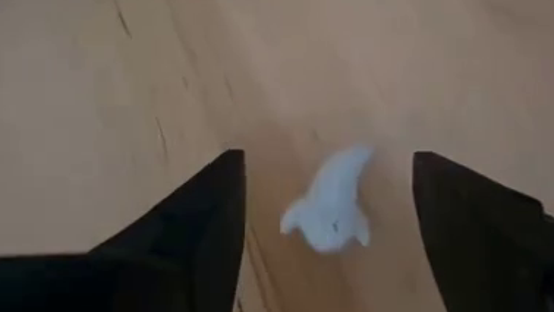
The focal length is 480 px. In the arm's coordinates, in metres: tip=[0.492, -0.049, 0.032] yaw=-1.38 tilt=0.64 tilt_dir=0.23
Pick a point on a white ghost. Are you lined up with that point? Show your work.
White ghost: at (327, 217)
Where the gripper would land if lowered straight down: (345, 185)
Error right in the image: about -0.005 m
Error up in the image: about -0.008 m
Image right, in the arm's axes = (cos(yaw), sin(yaw)) = (cos(-1.38), sin(-1.38)) = (0.190, -0.982)
Image up, in the arm's axes = (-sin(yaw), cos(yaw)) = (0.982, 0.190)
Move = error right * image right + error up * image up = -0.005 * (0.190, -0.982) + (-0.008) * (0.982, 0.190) = (-0.009, 0.003) m
New position = tip + move = (0.492, -0.049) + (-0.009, 0.003) = (0.483, -0.046) m
Length of the move = sqrt((-0.009)^2 + 0.003^2) = 0.009 m
Lined up (within 0.02 m)? 0.009 < 0.02, so yes
